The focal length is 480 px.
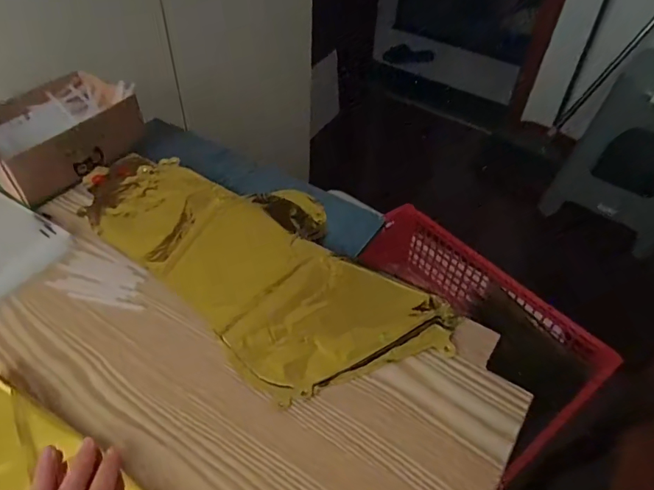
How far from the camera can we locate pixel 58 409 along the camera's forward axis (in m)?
0.379

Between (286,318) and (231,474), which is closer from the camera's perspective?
(231,474)

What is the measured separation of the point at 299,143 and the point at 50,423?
1.433ft

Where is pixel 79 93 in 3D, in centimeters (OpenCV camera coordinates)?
(-33.5, -20.5, 62.7)

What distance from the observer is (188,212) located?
544mm

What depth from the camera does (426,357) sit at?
1.394ft

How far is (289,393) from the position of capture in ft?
1.302

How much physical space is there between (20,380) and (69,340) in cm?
4.9

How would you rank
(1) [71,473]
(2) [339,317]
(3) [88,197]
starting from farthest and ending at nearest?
(3) [88,197], (2) [339,317], (1) [71,473]

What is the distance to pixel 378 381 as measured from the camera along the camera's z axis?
1.343 ft

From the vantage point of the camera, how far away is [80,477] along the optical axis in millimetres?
327

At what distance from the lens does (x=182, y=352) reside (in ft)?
1.378

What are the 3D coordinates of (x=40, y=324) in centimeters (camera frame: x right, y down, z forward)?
(-26.7, 7.4, 43.1)

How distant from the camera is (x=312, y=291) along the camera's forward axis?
47.5 centimetres

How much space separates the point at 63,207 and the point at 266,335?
31.0 cm

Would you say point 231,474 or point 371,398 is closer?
point 231,474

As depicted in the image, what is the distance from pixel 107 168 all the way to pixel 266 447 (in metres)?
0.415

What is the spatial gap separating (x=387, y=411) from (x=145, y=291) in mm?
256

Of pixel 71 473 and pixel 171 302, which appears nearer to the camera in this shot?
pixel 71 473

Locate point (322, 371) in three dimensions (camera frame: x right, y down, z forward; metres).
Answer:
(-0.004, 0.110, 0.412)

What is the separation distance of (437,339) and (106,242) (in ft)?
1.188

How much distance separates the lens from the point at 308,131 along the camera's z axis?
2.107 ft

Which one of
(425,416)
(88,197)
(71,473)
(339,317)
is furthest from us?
(88,197)
